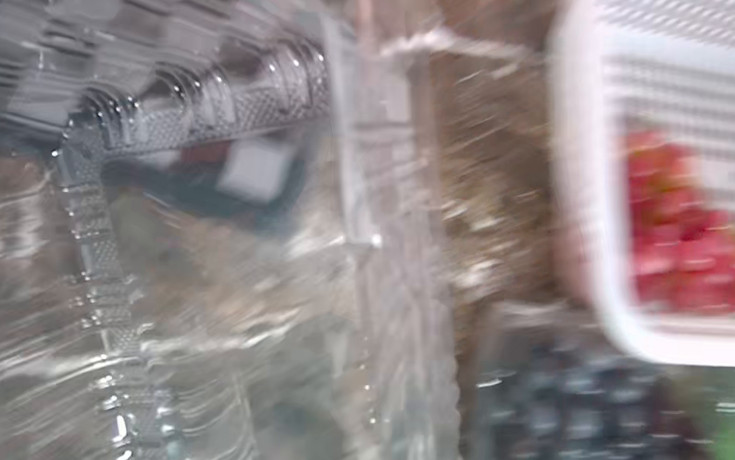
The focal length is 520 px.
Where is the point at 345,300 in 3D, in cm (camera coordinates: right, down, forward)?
(-1.2, 4.1, 33.6)

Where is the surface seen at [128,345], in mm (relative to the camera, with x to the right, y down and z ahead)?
(-132, 61, 311)

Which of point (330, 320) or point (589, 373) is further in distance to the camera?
point (330, 320)

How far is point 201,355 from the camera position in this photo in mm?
317

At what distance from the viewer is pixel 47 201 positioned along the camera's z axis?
0.316m

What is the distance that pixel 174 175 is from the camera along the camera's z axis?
30.8cm

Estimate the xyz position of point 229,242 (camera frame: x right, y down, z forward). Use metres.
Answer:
(-0.082, 0.007, 0.329)

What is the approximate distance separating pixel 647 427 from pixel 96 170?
0.343 m

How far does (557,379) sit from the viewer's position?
28.2 cm

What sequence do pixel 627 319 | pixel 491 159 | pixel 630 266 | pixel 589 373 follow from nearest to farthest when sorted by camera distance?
pixel 627 319 < pixel 589 373 < pixel 630 266 < pixel 491 159

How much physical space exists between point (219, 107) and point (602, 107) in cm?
21.4

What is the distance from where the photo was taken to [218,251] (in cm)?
32.8

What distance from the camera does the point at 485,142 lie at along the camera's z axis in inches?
14.62

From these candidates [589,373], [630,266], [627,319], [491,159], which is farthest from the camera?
[491,159]

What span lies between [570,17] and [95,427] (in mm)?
338

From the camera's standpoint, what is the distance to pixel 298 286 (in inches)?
13.08

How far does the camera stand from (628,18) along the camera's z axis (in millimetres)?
386

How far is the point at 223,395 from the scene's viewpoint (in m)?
0.315

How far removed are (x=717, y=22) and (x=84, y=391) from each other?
498 millimetres

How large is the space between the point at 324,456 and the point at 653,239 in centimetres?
24.0

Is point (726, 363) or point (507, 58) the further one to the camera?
point (507, 58)

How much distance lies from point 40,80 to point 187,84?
72mm

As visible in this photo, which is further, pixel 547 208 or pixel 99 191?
pixel 547 208
